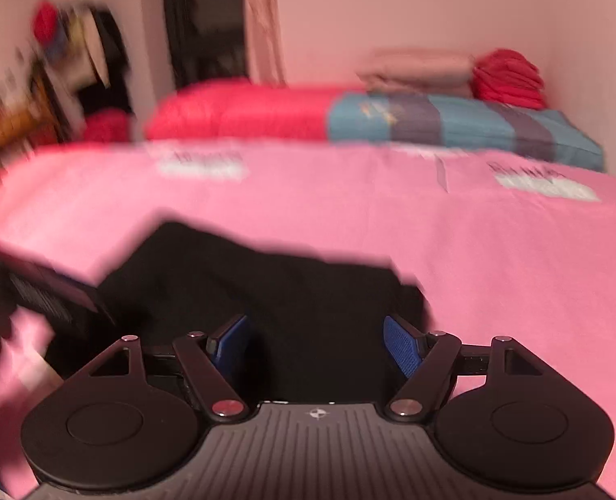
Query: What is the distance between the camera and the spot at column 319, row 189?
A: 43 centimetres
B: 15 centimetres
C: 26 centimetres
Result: A
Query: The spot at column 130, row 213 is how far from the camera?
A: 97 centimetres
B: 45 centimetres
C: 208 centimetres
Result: B
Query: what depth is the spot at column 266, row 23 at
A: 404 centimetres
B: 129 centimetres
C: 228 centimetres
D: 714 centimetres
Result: B
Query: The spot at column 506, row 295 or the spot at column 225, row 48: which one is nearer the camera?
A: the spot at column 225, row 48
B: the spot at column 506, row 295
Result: B
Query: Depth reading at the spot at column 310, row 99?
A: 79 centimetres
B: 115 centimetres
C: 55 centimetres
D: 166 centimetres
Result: B
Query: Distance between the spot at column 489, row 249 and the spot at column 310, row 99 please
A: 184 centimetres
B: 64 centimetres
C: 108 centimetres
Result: C
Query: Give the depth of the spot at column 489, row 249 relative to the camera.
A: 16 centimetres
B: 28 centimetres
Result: B
